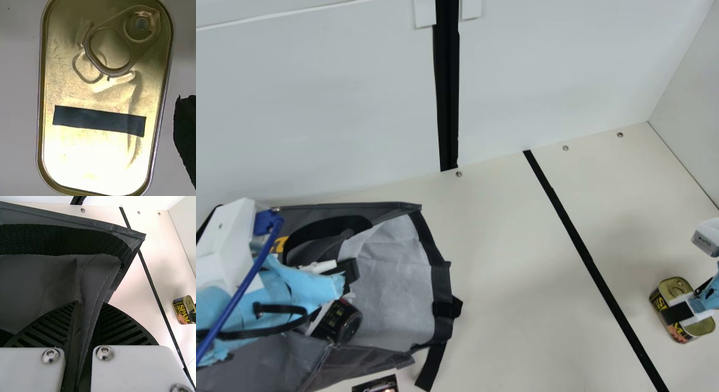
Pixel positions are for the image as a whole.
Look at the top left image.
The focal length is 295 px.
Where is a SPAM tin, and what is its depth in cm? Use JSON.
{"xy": [95, 165], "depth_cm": 14.2}
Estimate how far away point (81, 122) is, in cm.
13.8
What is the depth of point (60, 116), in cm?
13.9
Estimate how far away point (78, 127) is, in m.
0.14
